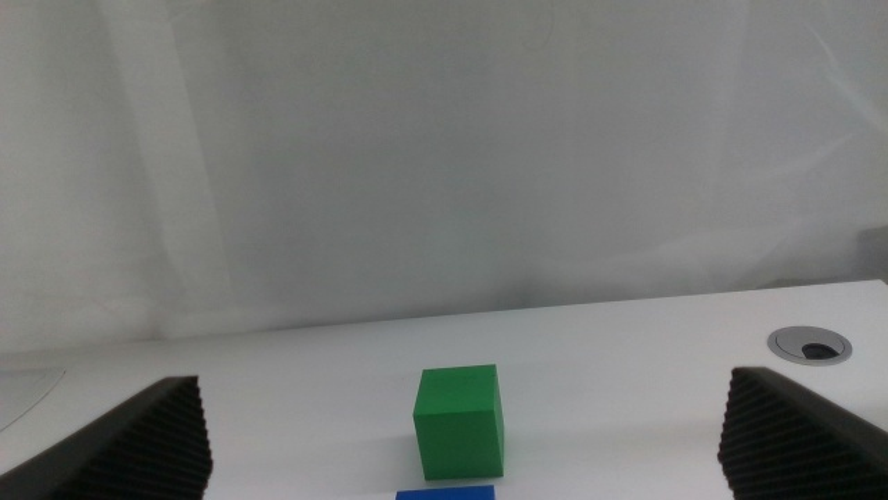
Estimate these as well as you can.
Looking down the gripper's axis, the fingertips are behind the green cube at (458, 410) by 21.6 cm.
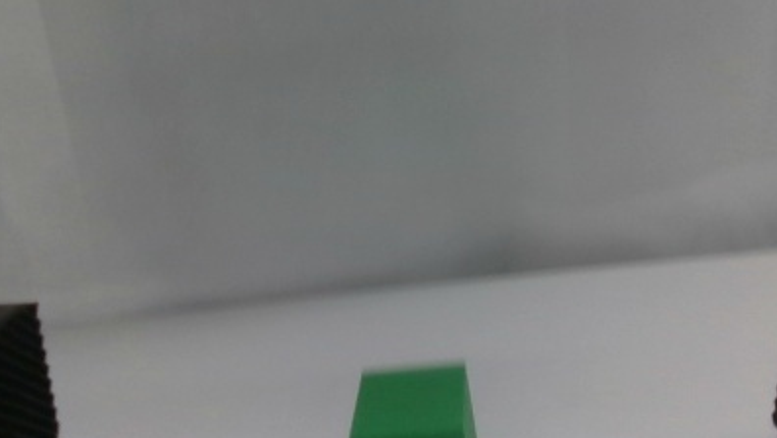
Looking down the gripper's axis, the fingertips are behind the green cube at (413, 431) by 20.4 cm.
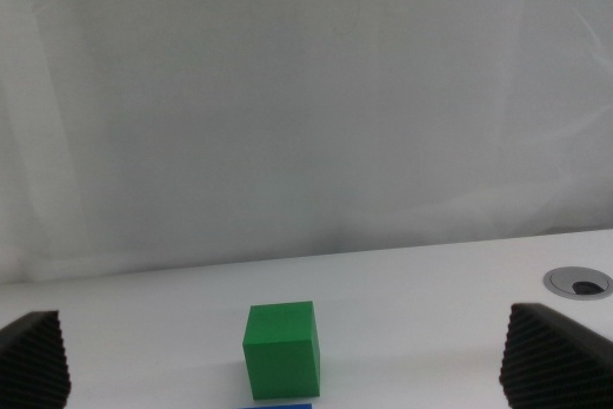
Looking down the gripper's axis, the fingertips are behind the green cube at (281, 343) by 21.5 cm.
